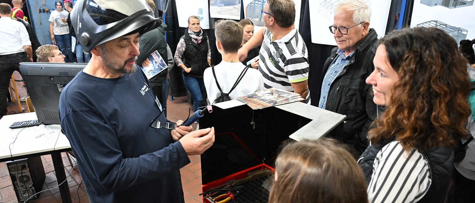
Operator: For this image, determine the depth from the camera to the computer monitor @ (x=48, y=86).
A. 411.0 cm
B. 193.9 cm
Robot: B
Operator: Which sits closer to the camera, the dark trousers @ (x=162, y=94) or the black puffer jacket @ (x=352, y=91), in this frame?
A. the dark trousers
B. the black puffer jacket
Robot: B
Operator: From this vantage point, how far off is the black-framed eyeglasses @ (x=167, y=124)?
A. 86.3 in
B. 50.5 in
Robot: B
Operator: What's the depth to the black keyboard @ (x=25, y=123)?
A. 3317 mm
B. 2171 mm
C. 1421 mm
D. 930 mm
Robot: B
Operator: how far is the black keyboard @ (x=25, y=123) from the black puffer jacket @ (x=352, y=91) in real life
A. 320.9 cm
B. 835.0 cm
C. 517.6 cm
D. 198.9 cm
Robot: D
